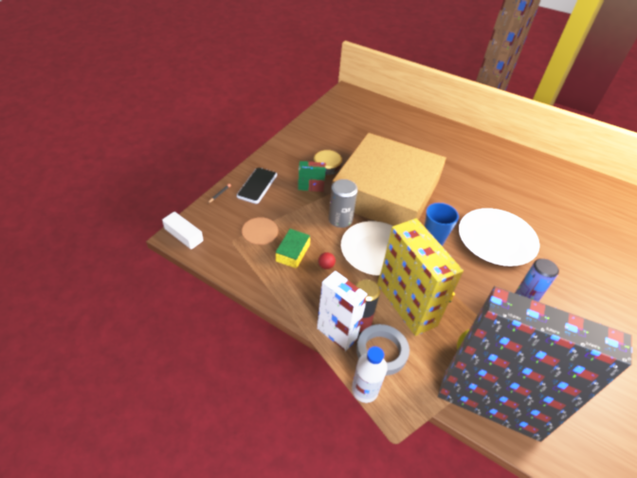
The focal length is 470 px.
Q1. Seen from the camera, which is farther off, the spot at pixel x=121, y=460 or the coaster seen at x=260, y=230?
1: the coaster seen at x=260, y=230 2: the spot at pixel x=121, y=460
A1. 2

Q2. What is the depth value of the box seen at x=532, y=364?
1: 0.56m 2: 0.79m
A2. 2

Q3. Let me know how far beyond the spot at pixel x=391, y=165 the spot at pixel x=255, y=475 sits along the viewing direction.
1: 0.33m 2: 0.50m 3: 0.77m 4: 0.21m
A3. 1

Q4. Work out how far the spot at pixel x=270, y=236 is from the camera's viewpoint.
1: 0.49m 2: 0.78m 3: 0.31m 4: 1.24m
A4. 4

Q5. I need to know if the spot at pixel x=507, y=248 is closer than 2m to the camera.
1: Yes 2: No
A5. 1

